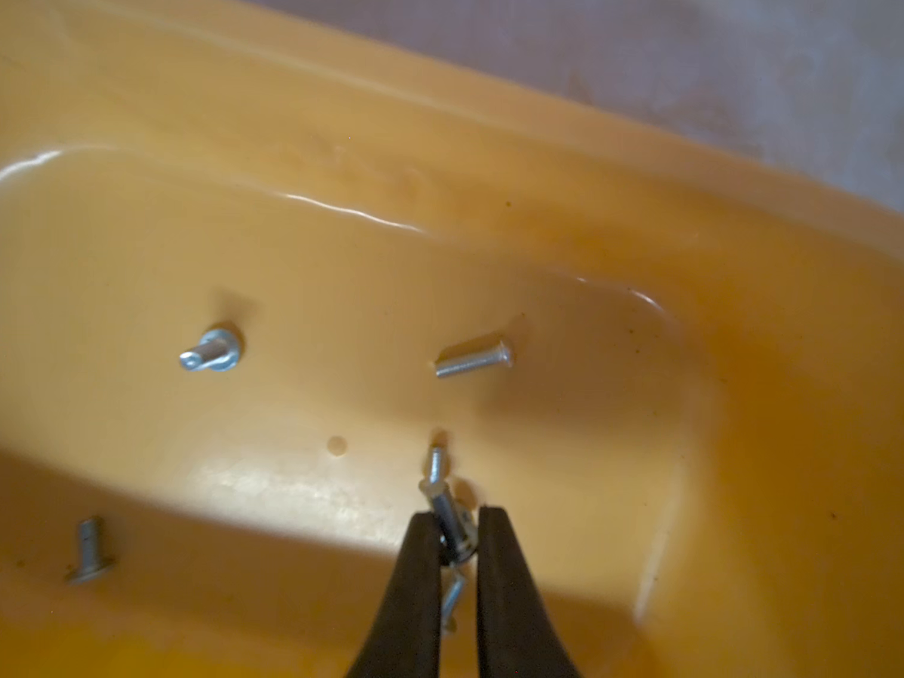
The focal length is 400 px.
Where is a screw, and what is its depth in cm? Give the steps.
Pixel: (496, 355)
Endpoints: (435, 365), (511, 352)
Span in the image = sqrt((511 - 435)^2 + (365 - 352)^2) = 77 px
True span: about 2.4 cm
Depth = focal length * true span / span in the image = 400 * 2.4 / 77 = 12.5 cm
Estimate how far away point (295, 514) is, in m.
0.130
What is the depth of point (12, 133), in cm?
10.5
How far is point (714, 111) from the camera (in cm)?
12.4
